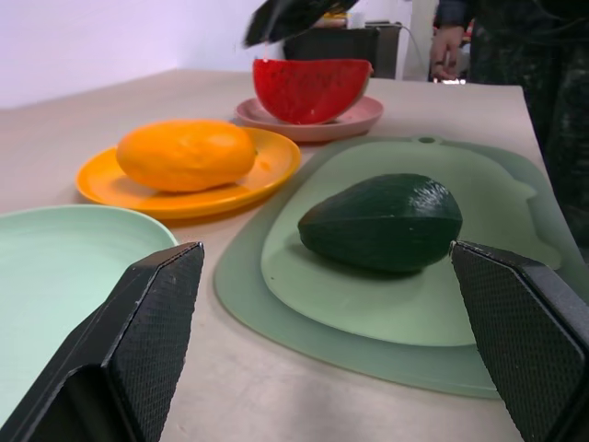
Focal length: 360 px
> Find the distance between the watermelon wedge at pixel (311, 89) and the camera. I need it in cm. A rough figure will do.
roughly 45cm
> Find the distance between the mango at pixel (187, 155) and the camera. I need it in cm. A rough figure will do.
roughly 29cm
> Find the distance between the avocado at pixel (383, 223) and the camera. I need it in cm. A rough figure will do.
roughly 19cm
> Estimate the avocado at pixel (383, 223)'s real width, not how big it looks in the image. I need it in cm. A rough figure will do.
roughly 5cm
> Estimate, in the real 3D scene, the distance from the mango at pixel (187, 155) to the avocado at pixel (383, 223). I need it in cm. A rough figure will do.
roughly 17cm
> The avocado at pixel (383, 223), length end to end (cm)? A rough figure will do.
roughly 9cm
